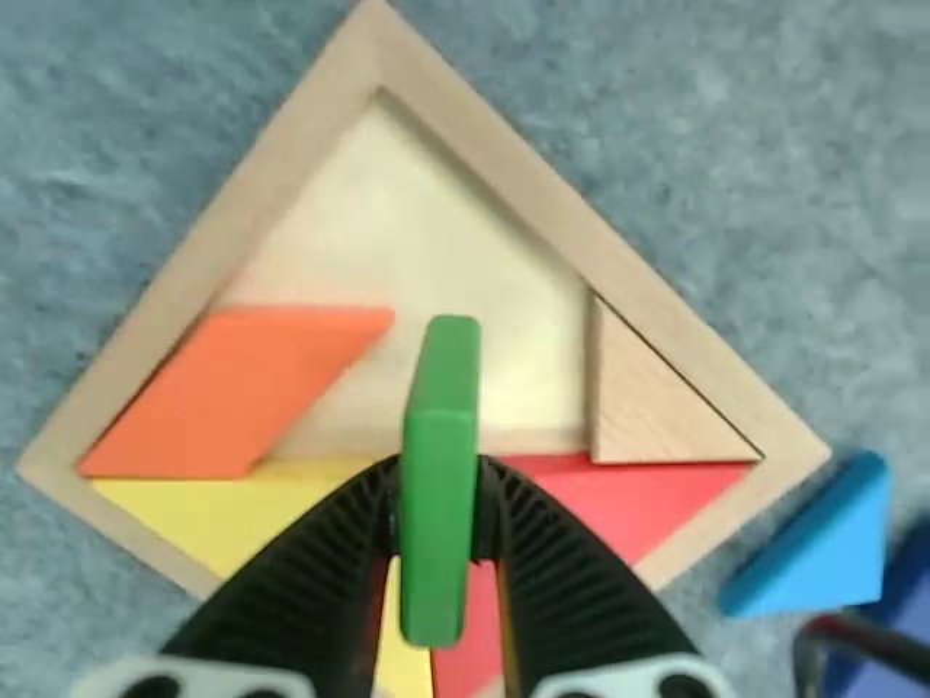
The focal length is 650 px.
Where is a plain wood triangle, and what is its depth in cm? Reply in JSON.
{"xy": [645, 400], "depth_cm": 13.0}
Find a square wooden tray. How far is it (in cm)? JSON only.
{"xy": [574, 233], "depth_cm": 12.0}
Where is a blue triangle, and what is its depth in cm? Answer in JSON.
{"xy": [820, 547], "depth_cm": 14.2}
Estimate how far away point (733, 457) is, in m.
0.134
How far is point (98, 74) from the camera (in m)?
0.117
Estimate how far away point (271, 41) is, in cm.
11.5
